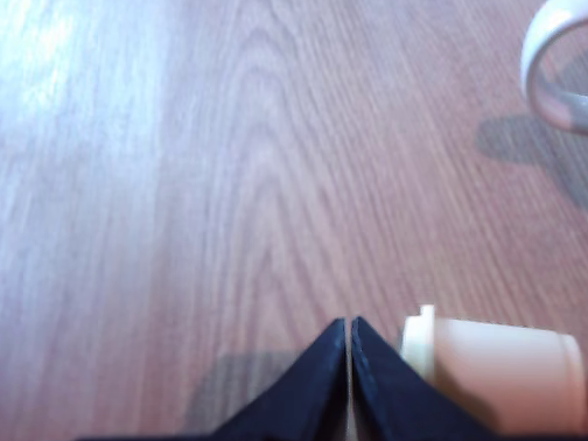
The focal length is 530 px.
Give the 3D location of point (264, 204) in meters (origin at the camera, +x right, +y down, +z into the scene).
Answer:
(-0.012, -0.007, 0.219)

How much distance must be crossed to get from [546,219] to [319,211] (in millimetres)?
81

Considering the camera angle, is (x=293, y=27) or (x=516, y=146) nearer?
(x=516, y=146)

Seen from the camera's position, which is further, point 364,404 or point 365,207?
point 365,207

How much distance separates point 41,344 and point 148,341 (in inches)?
2.18

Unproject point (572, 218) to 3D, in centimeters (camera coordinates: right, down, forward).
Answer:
(8.9, -0.1, 16.6)

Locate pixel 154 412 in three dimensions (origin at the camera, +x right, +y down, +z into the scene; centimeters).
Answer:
(-5.0, 6.9, 19.5)

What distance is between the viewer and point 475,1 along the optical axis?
224 mm

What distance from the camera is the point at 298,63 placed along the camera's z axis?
0.252 metres

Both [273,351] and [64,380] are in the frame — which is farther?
[64,380]

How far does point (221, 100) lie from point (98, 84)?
0.093m

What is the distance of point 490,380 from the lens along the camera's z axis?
12.5 centimetres

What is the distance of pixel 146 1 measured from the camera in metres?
0.334

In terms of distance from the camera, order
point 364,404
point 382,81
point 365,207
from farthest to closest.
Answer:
point 382,81, point 365,207, point 364,404

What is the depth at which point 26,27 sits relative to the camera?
0.385 meters

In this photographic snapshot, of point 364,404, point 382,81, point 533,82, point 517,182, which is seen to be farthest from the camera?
point 382,81

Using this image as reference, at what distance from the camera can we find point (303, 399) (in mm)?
91

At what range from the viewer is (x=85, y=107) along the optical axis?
306 mm

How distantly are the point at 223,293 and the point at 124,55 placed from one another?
18.1 centimetres

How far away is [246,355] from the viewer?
19.0 centimetres

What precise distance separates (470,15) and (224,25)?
133 mm

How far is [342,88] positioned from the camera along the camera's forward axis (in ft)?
0.763

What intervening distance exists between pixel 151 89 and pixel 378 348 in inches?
8.82
